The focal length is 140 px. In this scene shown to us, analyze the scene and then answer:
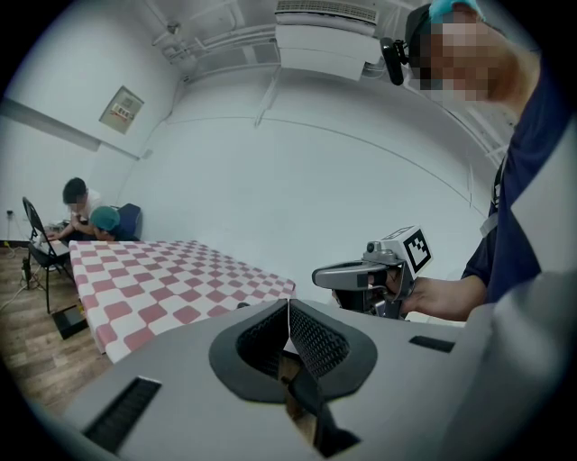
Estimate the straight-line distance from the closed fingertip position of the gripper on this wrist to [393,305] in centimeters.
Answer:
16.9

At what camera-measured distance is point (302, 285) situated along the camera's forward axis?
3.437 feet

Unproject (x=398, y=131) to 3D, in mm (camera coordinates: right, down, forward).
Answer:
(1140, -1013, 978)

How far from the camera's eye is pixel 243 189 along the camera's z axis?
1135 millimetres

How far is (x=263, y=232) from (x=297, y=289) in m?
0.54

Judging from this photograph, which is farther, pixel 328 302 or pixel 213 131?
pixel 213 131

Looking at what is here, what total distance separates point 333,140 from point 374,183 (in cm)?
53.1

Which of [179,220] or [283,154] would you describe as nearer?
[283,154]

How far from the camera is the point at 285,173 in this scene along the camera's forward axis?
1.10 metres

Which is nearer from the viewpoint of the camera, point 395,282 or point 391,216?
point 395,282

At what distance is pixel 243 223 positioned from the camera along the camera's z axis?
1.12 metres

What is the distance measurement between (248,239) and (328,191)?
77.2 centimetres

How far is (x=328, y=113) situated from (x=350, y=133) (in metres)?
0.31

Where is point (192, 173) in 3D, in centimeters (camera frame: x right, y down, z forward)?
(-102.5, -61.2, 122.3)

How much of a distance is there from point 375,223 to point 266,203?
2.993 feet

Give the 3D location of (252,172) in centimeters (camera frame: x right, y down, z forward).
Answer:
(-31.1, -51.4, 113.2)

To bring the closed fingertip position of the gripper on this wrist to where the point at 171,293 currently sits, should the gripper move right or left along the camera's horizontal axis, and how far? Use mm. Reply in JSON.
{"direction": "left", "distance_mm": 461}

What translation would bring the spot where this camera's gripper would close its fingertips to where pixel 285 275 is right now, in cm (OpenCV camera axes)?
(-2.9, 31.9, 95.6)

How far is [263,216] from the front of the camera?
1103mm

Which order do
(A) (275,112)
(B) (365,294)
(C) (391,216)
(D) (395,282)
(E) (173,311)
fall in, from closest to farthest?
1. (D) (395,282)
2. (B) (365,294)
3. (E) (173,311)
4. (C) (391,216)
5. (A) (275,112)

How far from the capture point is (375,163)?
1.00 m

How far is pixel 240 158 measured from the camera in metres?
1.16

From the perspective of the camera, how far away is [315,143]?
3.533ft

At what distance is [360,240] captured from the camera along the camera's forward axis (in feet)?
3.30

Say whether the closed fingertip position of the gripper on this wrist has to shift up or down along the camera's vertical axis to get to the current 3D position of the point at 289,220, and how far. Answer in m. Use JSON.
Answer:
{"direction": "up", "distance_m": 0.133}

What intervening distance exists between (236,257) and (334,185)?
102.2cm

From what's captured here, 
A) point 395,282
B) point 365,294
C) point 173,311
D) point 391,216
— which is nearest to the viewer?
point 395,282
